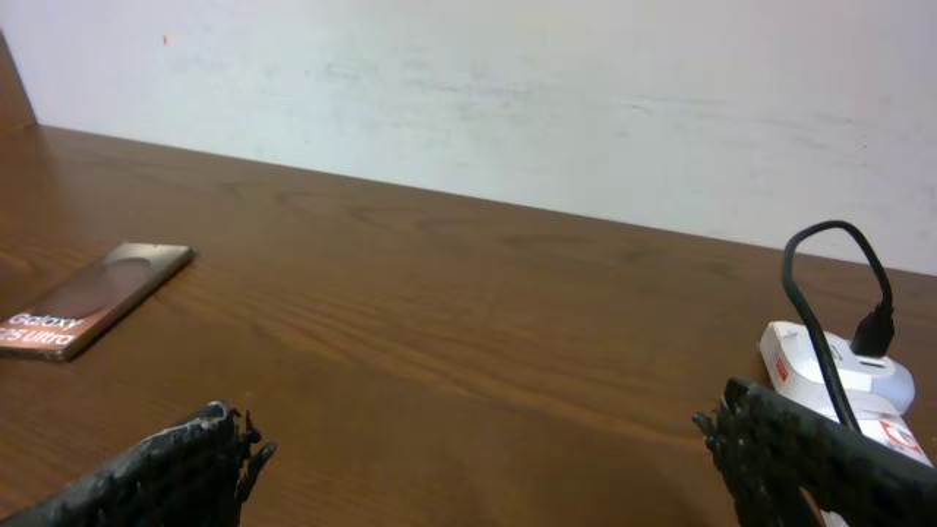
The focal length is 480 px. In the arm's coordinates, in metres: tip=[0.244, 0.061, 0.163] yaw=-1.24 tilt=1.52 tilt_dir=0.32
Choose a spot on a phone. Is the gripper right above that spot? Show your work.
Phone: pixel (53, 328)
Where the gripper would land: below the picture
Error right in the picture ≈ -0.301 m
Error up in the picture ≈ 0.220 m
Picture right, in the arm's axes = (cos(yaw), sin(yaw)) = (cos(-1.24), sin(-1.24)) = (0.325, -0.946)
Picture up, in the arm's axes = (-sin(yaw), cos(yaw)) = (0.946, 0.325)
Move = error right × picture right + error up × picture up = -0.301 × (0.325, -0.946) + 0.220 × (0.946, 0.325) = (0.110, 0.356) m
New position = tip + move = (0.244, 0.061) + (0.110, 0.356) = (0.354, 0.417) m
Length of the move = √(0.110² + 0.356²) = 0.373 m
Lined up (within 0.02 m)? 0.373 ≥ 0.02, so no
